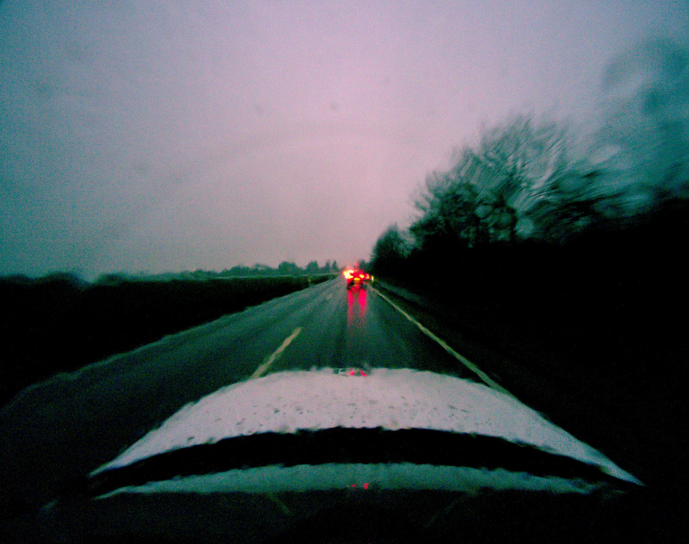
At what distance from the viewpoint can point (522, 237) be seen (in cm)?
1435

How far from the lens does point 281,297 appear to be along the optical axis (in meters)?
17.3

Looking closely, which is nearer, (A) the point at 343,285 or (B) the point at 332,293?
(B) the point at 332,293

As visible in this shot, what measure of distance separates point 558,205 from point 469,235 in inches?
196

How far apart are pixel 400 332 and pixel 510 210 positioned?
644 inches

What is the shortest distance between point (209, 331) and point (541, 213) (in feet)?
47.1

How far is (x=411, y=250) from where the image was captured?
1153 inches

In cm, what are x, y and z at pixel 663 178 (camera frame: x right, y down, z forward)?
(1058, -306, 869)

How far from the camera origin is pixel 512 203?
18.1m

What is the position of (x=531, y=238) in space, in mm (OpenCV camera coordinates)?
(8701, -1494, 12304)

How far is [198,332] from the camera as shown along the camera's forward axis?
7583 millimetres

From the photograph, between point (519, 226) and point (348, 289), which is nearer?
point (519, 226)

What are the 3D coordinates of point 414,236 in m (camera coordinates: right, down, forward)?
(4.86, -2.49, 19.26)

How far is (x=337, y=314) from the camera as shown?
9.35 meters

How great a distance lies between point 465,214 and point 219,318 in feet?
49.1

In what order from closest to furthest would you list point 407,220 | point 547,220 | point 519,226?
point 547,220
point 519,226
point 407,220

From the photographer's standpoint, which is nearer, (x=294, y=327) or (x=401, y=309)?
(x=294, y=327)

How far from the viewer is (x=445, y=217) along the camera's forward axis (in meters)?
19.1

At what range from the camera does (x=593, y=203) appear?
40.8ft

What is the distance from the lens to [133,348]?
587 centimetres

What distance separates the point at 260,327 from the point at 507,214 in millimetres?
18536

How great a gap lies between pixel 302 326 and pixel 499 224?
14656 mm

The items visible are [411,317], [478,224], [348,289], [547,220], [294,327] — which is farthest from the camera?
[348,289]
